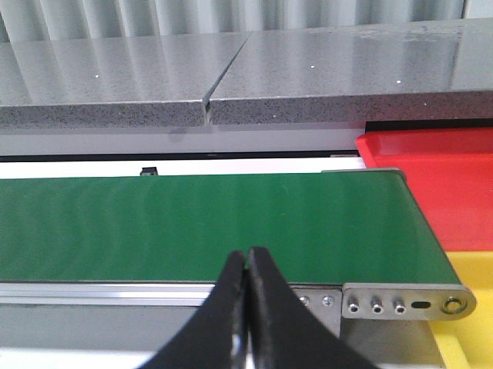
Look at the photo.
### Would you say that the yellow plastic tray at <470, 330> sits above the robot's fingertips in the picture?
no

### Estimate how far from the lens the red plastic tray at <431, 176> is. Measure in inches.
19.3 inches

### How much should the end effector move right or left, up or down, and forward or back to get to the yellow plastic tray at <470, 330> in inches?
6.6 inches right / 5.6 inches down / 5.3 inches forward

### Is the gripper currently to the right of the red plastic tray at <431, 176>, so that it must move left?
no

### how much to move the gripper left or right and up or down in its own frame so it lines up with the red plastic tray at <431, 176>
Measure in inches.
9.2 inches right / 4.0 inches down

